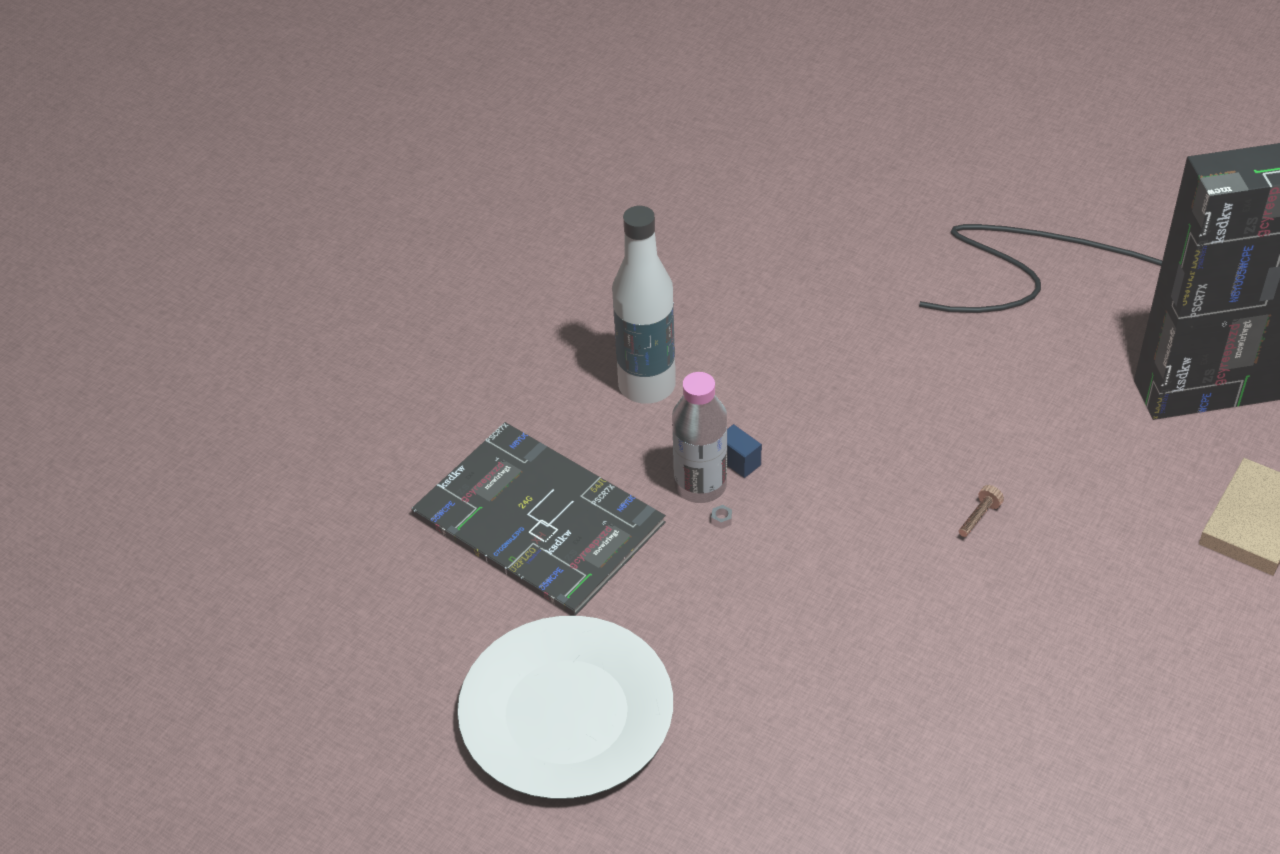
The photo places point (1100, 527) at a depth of 1.78 m.
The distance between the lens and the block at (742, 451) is 1.82 m.
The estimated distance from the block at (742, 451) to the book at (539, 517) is 0.21 m.
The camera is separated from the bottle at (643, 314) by 1.81 m.
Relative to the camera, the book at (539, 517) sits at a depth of 1.80 m.
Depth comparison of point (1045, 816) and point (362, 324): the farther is point (362, 324).
